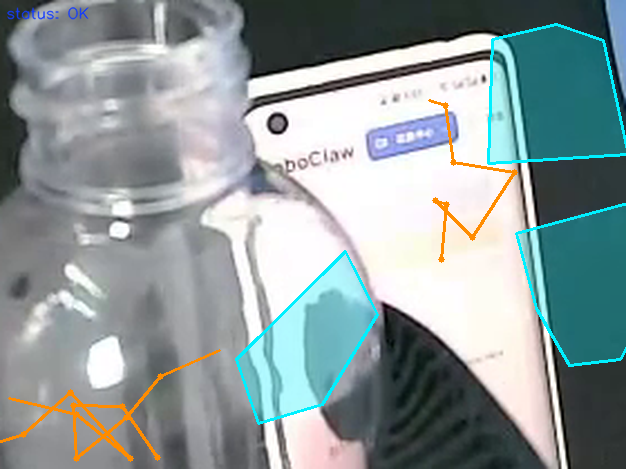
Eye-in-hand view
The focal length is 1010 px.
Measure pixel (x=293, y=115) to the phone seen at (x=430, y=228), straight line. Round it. About 2 inches, straight-line.
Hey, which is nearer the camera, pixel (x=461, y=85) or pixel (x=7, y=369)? Pixel (x=7, y=369), it seems.
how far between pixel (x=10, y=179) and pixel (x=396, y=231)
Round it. Straight line: 4 inches.
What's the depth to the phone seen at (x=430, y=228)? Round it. 10 inches or so.
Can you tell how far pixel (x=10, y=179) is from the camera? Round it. 8 inches or so.
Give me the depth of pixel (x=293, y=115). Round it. 9 inches from the camera.
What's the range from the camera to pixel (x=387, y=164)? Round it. I'd estimate 9 inches.
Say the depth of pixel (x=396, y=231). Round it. I'd say 10 inches.
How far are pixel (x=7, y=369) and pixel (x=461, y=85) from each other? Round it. It's about 6 inches.
